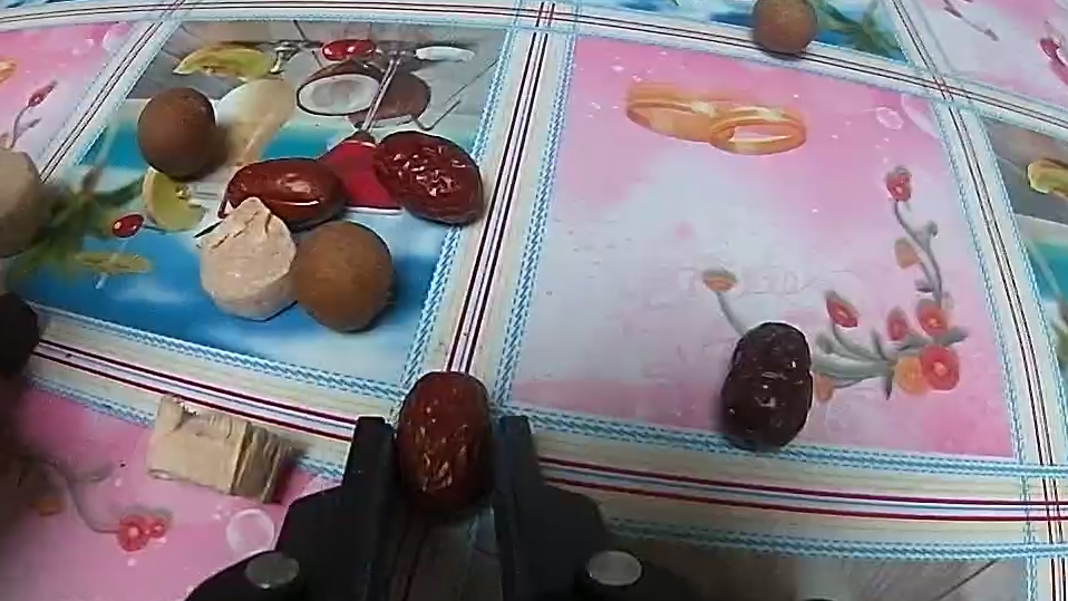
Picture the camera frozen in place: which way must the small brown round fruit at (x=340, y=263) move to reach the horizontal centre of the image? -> right
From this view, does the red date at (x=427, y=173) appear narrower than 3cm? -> Yes
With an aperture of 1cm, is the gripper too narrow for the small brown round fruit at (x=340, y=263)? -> Yes
